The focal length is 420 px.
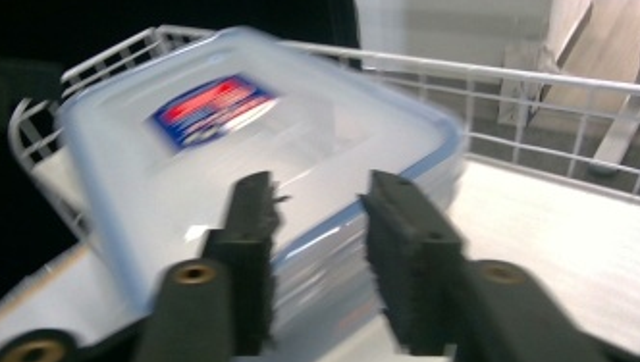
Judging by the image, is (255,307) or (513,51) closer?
(255,307)

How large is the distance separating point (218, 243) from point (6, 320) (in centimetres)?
54.0

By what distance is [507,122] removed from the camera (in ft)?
5.421

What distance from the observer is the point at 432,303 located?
0.076 metres

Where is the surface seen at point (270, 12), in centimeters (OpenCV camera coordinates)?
(-17.5, -59.5, 146.8)

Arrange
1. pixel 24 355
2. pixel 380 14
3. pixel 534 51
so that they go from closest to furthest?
pixel 24 355, pixel 534 51, pixel 380 14

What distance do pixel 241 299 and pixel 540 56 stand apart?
165.5 centimetres

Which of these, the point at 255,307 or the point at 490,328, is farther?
the point at 255,307

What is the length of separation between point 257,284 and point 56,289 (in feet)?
1.714

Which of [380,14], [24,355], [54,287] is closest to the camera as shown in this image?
[24,355]

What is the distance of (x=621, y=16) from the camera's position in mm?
2037

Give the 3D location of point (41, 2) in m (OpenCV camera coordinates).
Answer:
(-0.666, -0.427, 0.944)

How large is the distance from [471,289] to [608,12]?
2536 millimetres

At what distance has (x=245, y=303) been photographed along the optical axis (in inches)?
3.14

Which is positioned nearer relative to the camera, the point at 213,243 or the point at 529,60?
the point at 213,243

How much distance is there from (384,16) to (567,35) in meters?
0.715

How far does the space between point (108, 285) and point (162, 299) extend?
1.588ft

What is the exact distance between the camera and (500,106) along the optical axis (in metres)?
1.641

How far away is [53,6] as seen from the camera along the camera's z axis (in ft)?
3.173

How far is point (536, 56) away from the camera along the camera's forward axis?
148.1 centimetres

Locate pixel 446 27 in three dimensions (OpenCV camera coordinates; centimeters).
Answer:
(48.2, -59.1, 165.9)

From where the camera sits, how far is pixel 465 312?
0.218ft

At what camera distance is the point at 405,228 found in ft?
0.256
